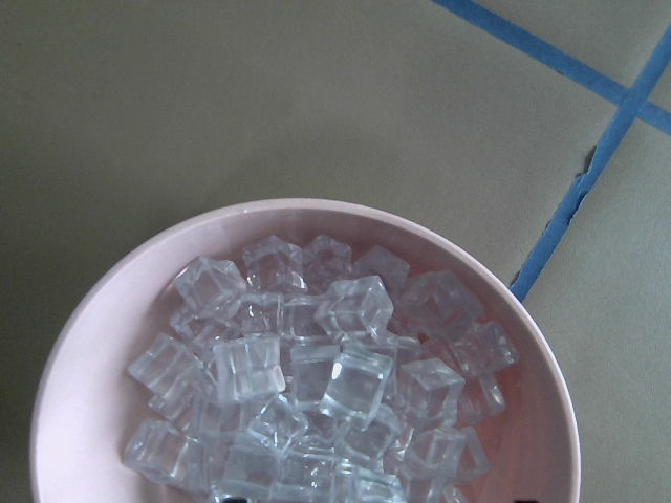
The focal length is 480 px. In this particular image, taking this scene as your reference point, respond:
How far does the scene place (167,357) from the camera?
0.229 metres

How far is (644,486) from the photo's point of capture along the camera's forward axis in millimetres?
271

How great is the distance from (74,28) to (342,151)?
0.162 metres

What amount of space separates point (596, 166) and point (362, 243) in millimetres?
139

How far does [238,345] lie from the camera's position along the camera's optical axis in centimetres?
20.7

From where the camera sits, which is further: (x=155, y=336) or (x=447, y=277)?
(x=155, y=336)

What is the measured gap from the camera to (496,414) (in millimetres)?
219

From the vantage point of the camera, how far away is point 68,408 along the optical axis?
0.633ft

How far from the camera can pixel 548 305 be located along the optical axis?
0.871ft

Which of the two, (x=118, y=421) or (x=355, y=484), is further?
(x=118, y=421)

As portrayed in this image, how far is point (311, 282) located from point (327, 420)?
2.39 inches

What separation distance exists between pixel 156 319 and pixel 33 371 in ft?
0.370

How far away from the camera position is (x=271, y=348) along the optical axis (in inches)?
8.25

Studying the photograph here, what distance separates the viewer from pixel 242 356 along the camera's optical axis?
0.207 m

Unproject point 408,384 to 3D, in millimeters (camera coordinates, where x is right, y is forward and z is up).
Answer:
(31, 208, -58)

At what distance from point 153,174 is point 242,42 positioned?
8.7cm

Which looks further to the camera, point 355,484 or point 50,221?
point 50,221

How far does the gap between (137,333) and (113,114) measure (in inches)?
4.99

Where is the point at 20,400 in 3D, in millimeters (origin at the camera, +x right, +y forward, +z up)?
(-185, 282, -88)

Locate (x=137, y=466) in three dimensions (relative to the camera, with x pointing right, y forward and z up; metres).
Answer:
(-0.093, 0.226, -0.101)

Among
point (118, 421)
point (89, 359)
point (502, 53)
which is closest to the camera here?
point (89, 359)

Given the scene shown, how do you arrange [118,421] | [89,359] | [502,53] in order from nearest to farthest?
1. [89,359]
2. [118,421]
3. [502,53]

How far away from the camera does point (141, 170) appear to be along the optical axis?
27.0 centimetres
